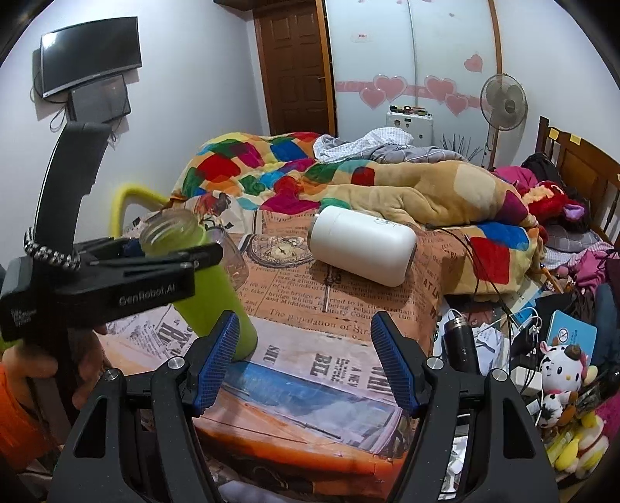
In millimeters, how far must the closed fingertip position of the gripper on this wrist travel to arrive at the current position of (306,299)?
196

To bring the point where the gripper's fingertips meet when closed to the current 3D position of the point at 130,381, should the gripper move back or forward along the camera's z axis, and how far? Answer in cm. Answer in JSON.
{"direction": "back", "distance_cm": 7.3}

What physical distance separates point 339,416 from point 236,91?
2.76 metres

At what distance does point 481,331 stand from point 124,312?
0.57 metres

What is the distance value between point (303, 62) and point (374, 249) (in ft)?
9.12

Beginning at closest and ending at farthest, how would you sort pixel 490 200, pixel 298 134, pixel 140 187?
1. pixel 490 200
2. pixel 298 134
3. pixel 140 187

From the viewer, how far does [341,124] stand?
1.90 metres

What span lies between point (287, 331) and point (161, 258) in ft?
0.65

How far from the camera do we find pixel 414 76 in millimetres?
1385

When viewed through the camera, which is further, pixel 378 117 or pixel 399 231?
pixel 378 117

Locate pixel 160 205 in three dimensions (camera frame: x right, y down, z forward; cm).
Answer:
(-101.4, -35.9, 146.5)

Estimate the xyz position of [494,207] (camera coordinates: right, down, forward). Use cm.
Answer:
(51.8, -13.0, 48.3)

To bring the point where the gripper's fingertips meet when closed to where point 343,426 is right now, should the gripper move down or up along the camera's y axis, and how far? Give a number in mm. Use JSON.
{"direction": "down", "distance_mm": 136}

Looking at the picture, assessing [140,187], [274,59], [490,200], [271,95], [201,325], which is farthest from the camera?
[271,95]

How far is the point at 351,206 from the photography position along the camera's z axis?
66.8 cm

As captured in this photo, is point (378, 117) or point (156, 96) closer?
point (156, 96)

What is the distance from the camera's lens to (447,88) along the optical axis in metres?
1.33

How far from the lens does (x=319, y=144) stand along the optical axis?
1.02 metres

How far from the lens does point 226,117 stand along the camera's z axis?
78.96 inches

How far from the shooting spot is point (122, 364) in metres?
0.26

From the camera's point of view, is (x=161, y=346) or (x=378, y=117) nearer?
(x=161, y=346)

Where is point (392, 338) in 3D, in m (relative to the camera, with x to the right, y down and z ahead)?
(0.036, 0.033, 0.087)

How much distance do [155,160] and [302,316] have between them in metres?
1.64

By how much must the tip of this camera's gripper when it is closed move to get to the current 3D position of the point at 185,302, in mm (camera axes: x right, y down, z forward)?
(-102, 3, 57)

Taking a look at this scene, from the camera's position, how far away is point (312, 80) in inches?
84.89

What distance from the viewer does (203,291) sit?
18.7 cm

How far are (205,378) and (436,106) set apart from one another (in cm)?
223.3
